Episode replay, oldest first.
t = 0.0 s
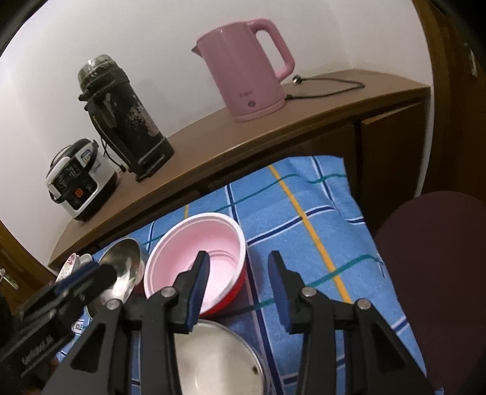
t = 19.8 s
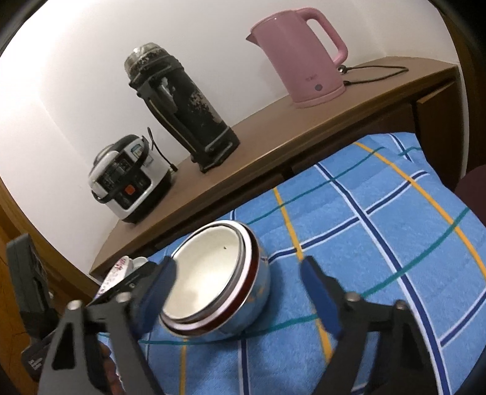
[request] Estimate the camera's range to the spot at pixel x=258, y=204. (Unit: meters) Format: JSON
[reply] {"answer_m": 0.291}
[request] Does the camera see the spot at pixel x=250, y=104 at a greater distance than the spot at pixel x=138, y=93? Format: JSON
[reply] {"answer": true}
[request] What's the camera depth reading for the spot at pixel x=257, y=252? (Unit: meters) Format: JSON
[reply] {"answer_m": 0.141}
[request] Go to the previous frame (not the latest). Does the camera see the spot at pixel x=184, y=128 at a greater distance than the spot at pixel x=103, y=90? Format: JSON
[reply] {"answer": true}
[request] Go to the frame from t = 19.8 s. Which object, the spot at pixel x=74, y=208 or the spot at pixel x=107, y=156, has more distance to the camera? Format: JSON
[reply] {"answer": "spot at pixel x=74, y=208"}
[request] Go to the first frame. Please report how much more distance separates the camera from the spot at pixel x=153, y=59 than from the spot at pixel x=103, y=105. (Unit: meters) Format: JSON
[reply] {"answer_m": 0.188}
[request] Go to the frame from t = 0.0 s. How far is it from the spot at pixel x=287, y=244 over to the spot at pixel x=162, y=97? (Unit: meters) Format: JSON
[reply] {"answer_m": 0.645}
